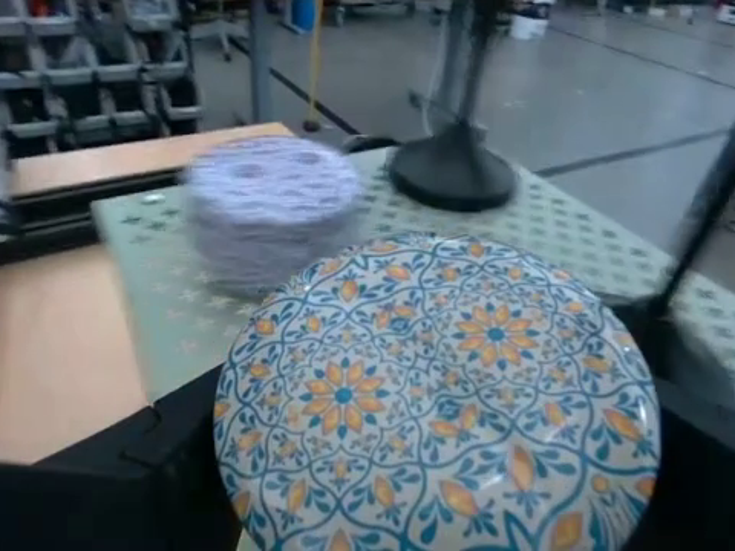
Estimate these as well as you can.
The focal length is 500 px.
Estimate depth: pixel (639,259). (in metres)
0.212 m
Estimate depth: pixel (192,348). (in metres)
0.152 m
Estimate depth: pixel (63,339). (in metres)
0.325 m
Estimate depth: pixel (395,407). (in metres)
0.065 m
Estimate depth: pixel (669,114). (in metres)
3.353 m
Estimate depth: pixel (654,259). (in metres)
0.213 m
